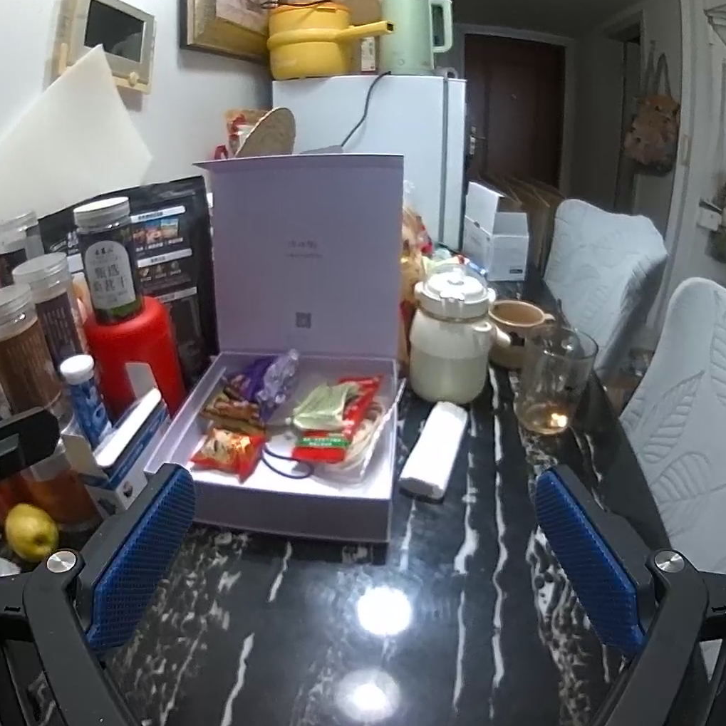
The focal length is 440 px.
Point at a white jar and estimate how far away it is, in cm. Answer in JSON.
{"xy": [452, 332], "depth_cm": 47.4}
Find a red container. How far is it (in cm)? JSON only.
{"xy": [143, 338], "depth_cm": 40.0}
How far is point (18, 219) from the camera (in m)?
0.33
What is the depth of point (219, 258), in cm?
49.5
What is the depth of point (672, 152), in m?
1.56
